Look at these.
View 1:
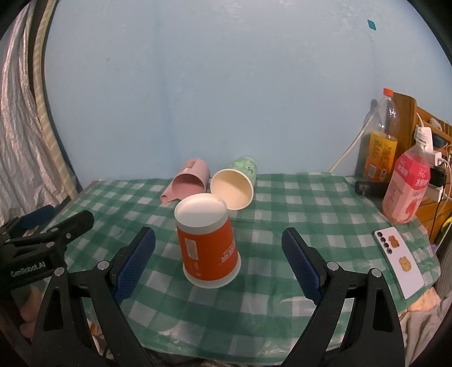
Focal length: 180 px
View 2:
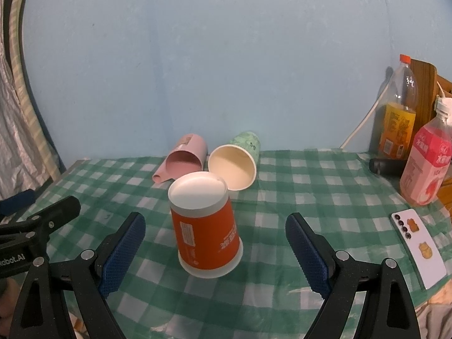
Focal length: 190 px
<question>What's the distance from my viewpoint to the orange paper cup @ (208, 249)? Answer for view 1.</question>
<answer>The estimated depth of the orange paper cup @ (208, 249) from the camera is 6.9 inches.</answer>
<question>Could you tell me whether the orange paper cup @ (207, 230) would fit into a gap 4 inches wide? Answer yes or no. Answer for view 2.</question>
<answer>Yes.</answer>
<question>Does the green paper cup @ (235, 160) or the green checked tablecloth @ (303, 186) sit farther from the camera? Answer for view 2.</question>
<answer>As for the green paper cup @ (235, 160) and the green checked tablecloth @ (303, 186), the farther away is the green paper cup.</answer>
